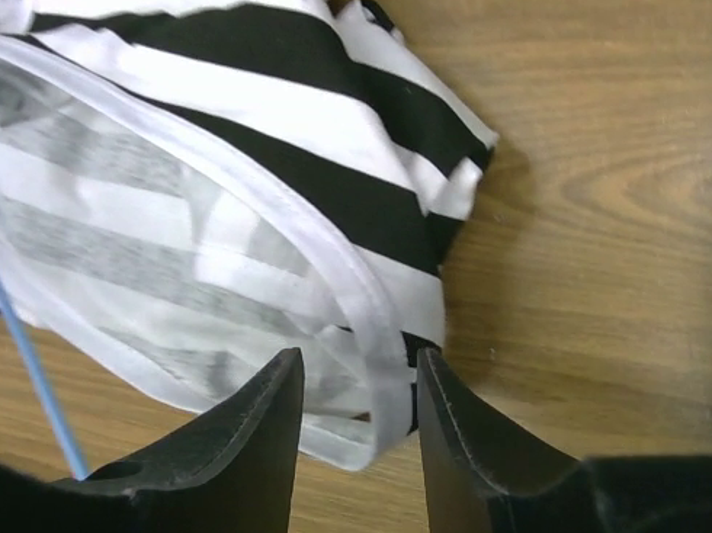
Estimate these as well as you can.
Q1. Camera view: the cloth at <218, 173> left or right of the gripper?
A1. left

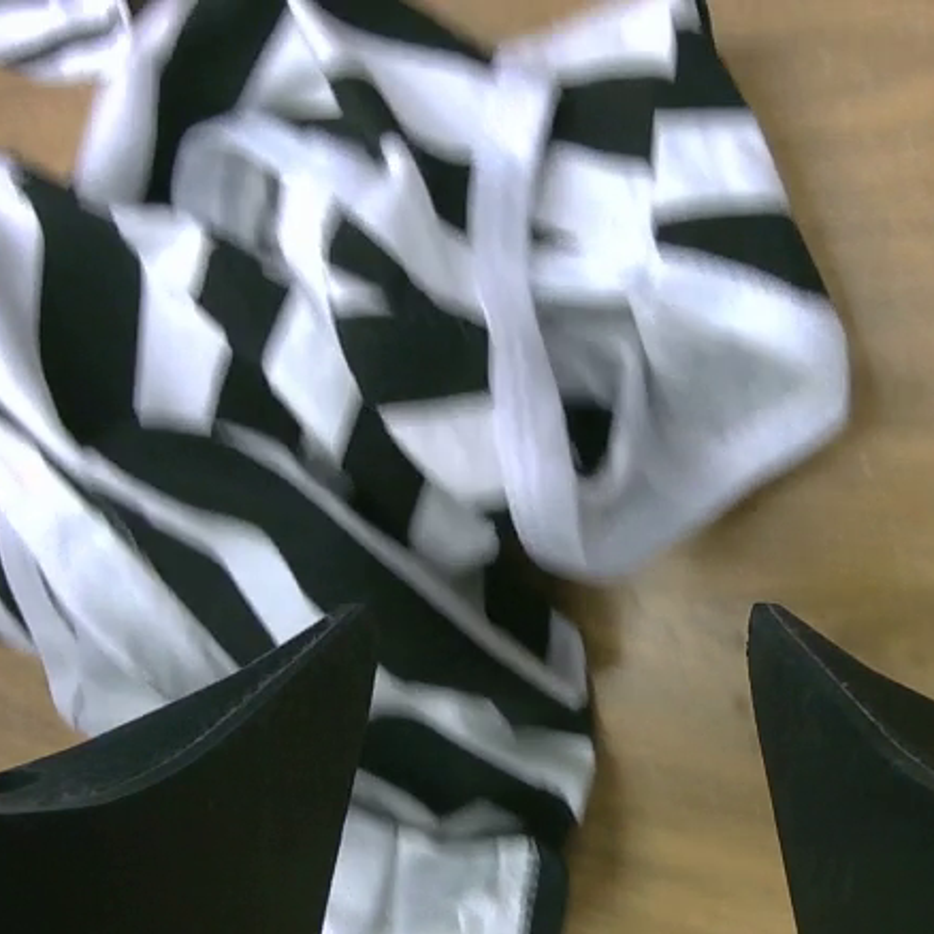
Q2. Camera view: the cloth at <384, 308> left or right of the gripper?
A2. left

